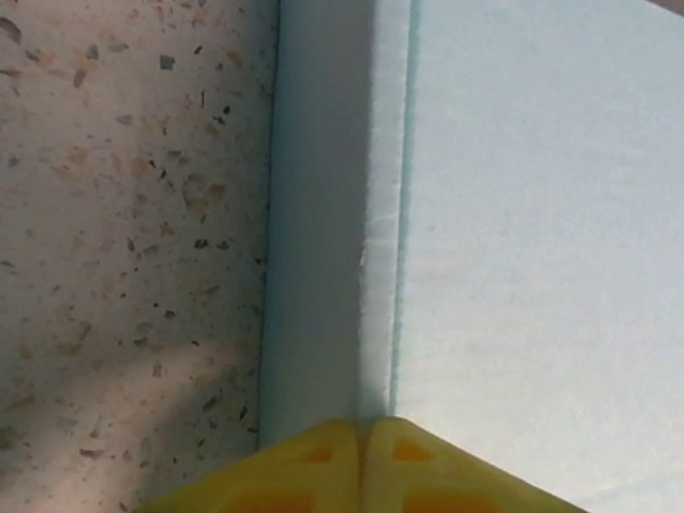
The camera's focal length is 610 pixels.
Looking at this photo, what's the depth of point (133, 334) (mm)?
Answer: 106 millimeters
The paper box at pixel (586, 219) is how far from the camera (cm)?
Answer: 12.3 centimeters
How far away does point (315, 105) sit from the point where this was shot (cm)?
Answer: 11.0 centimeters
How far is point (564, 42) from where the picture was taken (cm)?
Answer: 11.6 centimeters
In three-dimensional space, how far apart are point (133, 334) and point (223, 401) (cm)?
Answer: 2.4 centimeters
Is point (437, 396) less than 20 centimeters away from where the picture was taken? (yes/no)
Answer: Yes
